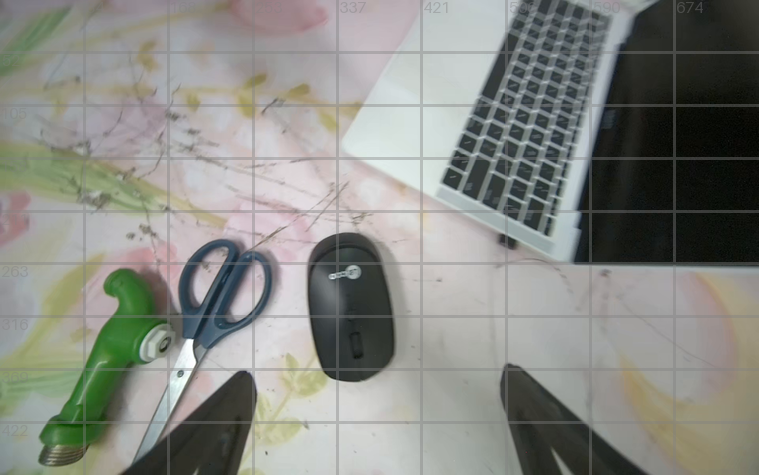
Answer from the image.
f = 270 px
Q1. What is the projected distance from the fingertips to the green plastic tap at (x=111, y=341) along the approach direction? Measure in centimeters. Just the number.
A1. 6

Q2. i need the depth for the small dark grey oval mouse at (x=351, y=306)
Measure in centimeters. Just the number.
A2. 18

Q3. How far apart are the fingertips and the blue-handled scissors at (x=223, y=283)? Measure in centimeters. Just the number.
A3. 15

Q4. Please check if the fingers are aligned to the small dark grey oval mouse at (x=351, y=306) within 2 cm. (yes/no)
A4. no

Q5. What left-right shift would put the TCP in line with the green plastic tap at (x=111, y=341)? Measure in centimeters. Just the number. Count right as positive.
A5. -17

